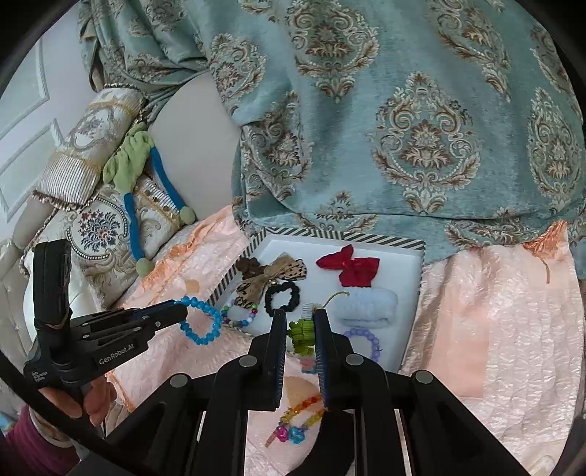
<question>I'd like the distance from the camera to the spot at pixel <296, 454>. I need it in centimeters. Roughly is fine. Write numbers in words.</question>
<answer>nineteen centimetres</answer>
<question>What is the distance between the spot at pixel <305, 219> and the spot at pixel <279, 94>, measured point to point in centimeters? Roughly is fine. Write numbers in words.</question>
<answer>twenty-nine centimetres</answer>
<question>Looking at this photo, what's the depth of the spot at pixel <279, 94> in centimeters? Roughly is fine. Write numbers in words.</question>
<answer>thirty-nine centimetres</answer>
